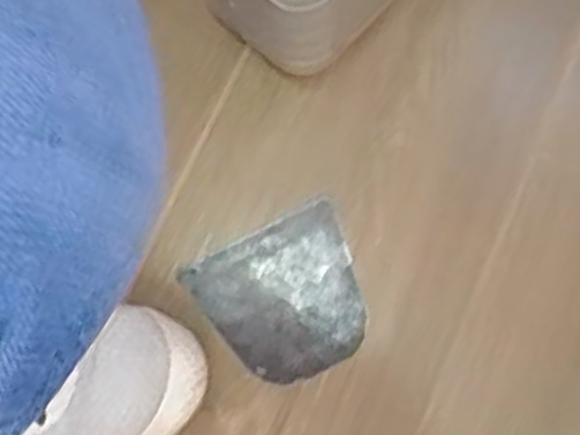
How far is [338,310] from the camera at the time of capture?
52.3 centimetres

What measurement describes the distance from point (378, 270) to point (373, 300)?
0.020m

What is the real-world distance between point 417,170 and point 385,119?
4.0cm

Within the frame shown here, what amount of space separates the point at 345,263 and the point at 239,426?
0.392ft

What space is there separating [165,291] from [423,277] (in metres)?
0.164

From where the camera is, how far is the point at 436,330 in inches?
20.66

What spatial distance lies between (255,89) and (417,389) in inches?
8.75

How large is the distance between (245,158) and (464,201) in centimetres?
14.4

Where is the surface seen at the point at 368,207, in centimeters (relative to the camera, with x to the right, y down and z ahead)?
(5.1, -0.7, 53.9)

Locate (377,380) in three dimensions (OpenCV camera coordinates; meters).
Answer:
(0.055, 0.101, 0.520)

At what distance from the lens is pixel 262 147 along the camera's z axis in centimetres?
54.8

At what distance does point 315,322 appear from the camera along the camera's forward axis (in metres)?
0.522

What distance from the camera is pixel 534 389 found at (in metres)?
0.513

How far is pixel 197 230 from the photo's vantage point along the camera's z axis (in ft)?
1.755

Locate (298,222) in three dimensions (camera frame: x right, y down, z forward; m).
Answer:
(0.005, 0.003, 0.534)

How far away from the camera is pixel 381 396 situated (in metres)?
0.518

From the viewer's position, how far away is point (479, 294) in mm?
526

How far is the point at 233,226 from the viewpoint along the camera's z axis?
0.536 metres
